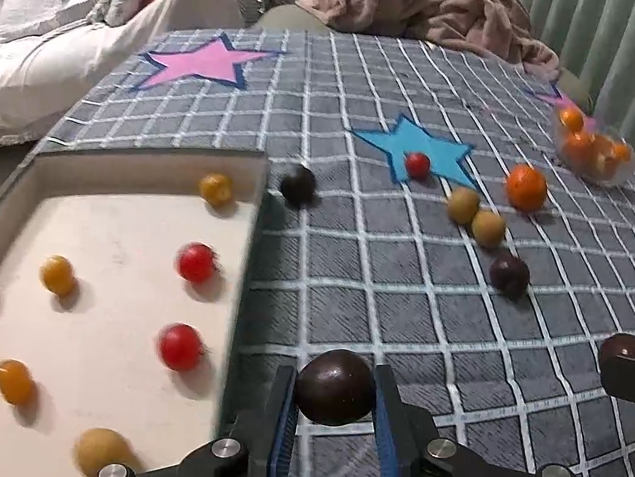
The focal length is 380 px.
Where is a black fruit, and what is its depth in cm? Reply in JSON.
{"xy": [298, 184], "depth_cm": 25.2}
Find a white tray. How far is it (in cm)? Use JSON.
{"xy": [88, 229], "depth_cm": 22.1}
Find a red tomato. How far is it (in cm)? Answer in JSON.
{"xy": [417, 163], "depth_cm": 29.1}
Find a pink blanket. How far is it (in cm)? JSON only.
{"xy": [429, 9], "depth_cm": 79.5}
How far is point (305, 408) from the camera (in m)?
0.110
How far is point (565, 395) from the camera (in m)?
0.189
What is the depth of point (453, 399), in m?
0.185
